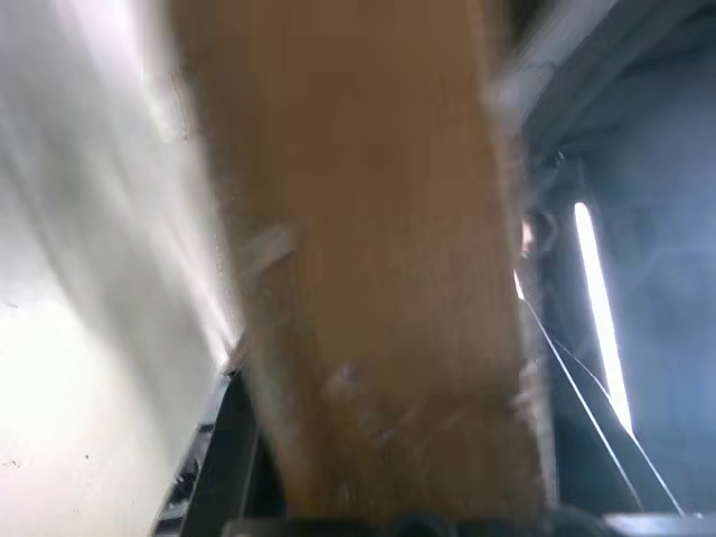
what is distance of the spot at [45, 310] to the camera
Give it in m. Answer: About 0.180 metres from the camera.
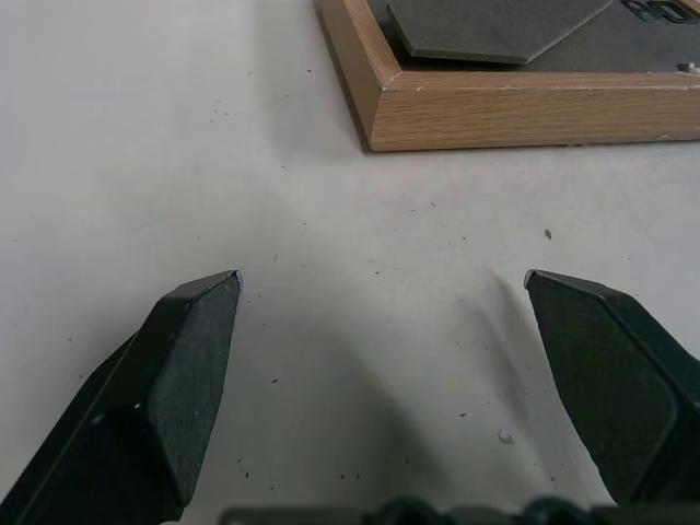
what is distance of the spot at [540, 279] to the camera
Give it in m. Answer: About 0.093 metres from the camera.
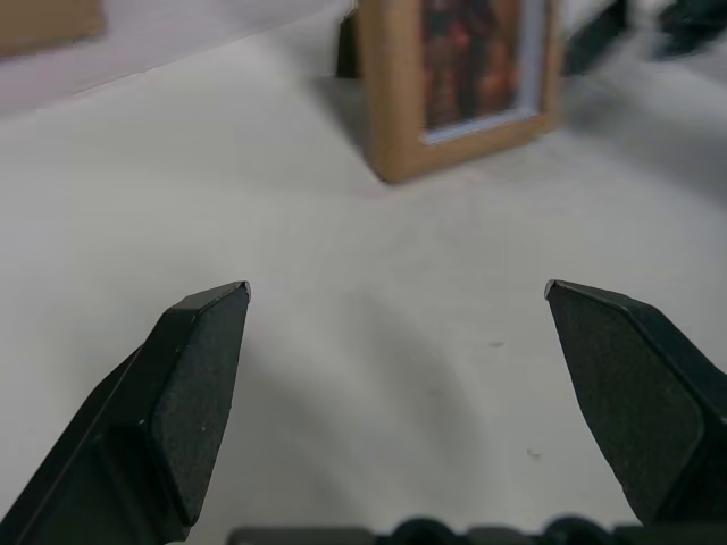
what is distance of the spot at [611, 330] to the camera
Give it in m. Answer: About 0.080 metres from the camera.
